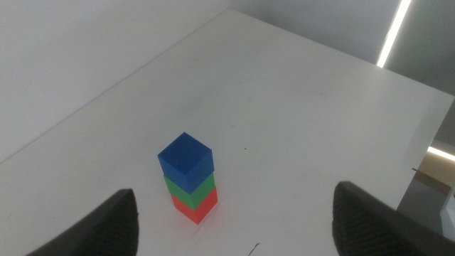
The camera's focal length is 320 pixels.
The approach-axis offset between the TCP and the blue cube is twenty-six centimetres.
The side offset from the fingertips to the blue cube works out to six centimetres to the left.
